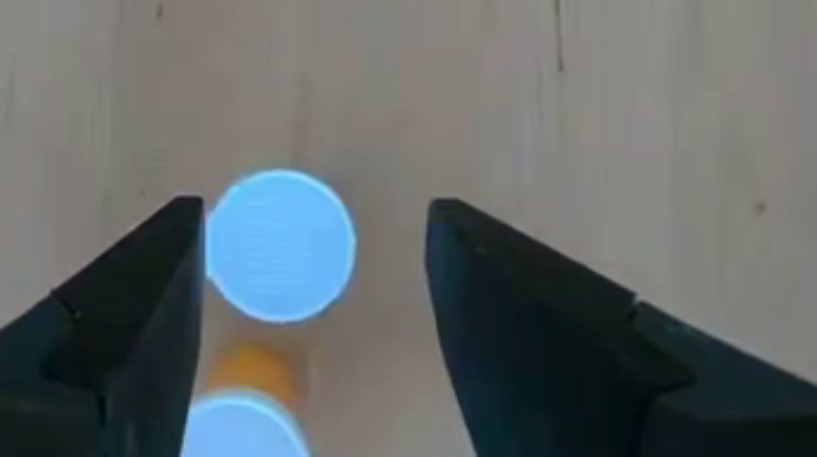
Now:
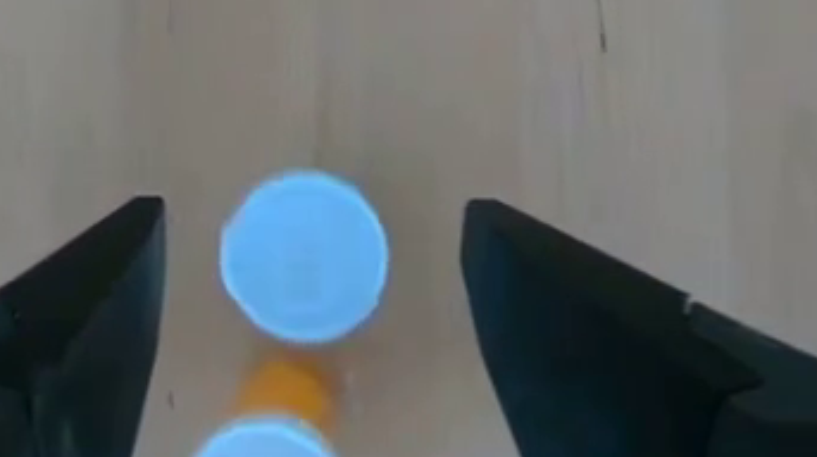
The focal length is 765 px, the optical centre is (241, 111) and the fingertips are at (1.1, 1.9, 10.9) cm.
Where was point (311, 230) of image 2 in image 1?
[285, 221]
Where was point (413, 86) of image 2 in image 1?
[384, 93]
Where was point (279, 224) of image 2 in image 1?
[257, 216]
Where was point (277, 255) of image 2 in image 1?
[253, 244]
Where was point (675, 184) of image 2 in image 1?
[621, 193]
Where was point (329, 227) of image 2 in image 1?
[302, 219]
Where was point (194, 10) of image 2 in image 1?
[182, 12]
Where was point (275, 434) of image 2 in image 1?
[245, 407]
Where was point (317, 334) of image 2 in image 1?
[285, 316]
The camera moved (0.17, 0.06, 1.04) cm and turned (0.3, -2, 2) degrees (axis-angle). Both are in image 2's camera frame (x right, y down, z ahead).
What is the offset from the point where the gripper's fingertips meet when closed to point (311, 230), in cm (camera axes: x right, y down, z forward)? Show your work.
Match in image 1: (285, 221)
Lens distortion: small
Without the rotation = (285, 221) rotated by (-0.3, 2, -2) degrees = (316, 223)
Parallax in y = 223 - 230 = -7 px, too small to triangulate
Estimated depth ~ 11.8 cm
Right of the camera = (x - centre x) * depth / focal length = (311 - 241) * 11.8 / 765 = 1.1 cm
Down from the camera = (y - centre y) * depth / focal length = (230 - 111) * 11.8 / 765 = 1.8 cm
Offset = (right, down, depth) - fingertips = (1.1, 1.8, 11.8) - (1.1, 1.9, 10.9) = (0.0, -0.1, 0.9) cm
Between the fingers? maybe
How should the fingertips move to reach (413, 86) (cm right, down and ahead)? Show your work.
Match in image 1: (384, 93)
Lens distortion: small
Without the rotation = (384, 93) rotated by (-0.3, 2, -2) degrees = (411, 91)
Parallax in y = 91 - 86 = 5 px, too small to triangulate
Estimated depth ~ 17.8 cm
Right of the camera = (x - centre x) * depth / focal length = (413 - 241) * 17.8 / 765 = 4.0 cm
Down from the camera = (y - centre y) * depth / focal length = (86 - 111) * 17.8 / 765 = -0.6 cm
Offset = (right, down, depth) - fingertips = (4.0, -0.6, 17.8) - (1.1, 1.9, 10.9) = (2.9, -2.5, 6.9) cm
Between the fingers? no
